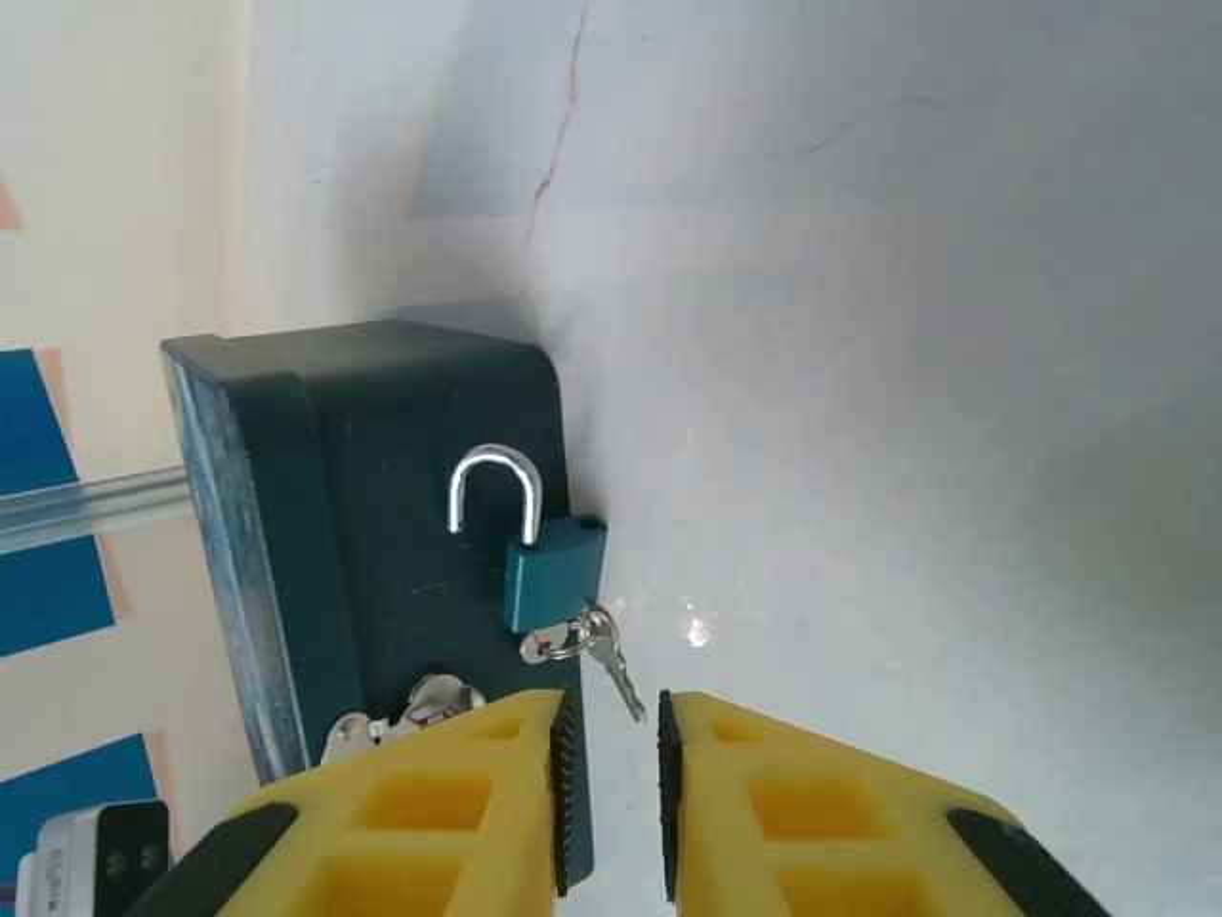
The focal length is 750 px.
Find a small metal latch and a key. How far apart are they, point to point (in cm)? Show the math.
Small metal latch: pixel (440, 698), depth ≈ 17.3 cm
Key: pixel (604, 650), depth ≈ 18.8 cm
Gap across the image ≈ 3.9 cm
Depth gap = 18.8 - 17.3 = 1.5 cm
Total distance = √(gap across the image² + depth gap²) = √(3.9² + 1.5²) = 4.2 cm
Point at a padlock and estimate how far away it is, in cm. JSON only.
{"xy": [554, 564], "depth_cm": 17.2}
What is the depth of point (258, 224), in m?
0.42
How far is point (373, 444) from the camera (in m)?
0.15
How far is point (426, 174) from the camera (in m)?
0.23
